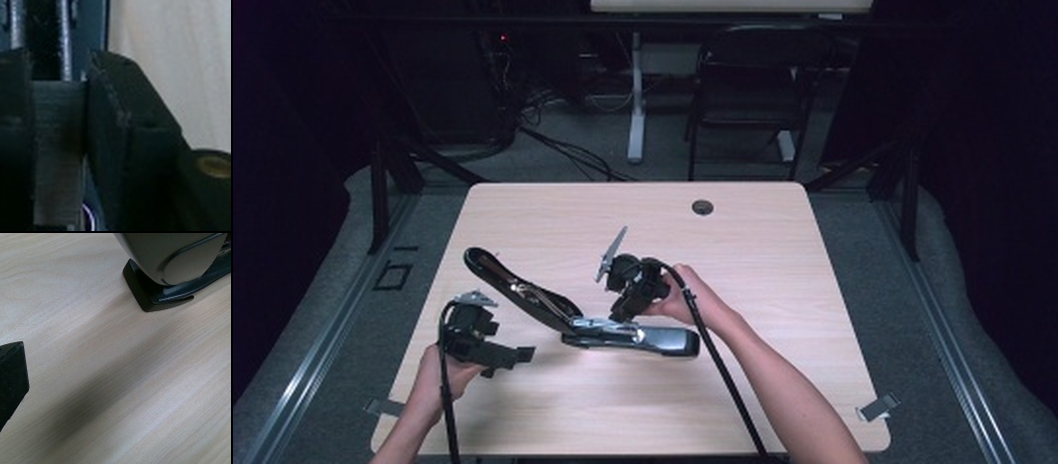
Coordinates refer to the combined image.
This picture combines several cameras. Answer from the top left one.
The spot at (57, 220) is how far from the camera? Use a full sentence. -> The spot at (57, 220) lies at roughly 11.0 centimeters from the camera.
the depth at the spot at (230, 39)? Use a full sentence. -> In this image, the depth of the spot at (230, 39) is roughly 18.6 centimeters.
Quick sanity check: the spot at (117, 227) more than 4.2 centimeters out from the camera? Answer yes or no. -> yes
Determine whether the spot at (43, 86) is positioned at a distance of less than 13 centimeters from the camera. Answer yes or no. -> yes
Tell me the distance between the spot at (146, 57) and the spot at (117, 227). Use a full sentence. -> The actual distance between the spot at (146, 57) and the spot at (117, 227) is close to 10.8 centimeters.
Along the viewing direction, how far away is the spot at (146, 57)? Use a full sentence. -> The spot at (146, 57) sits 18.2 centimeters from the camera.
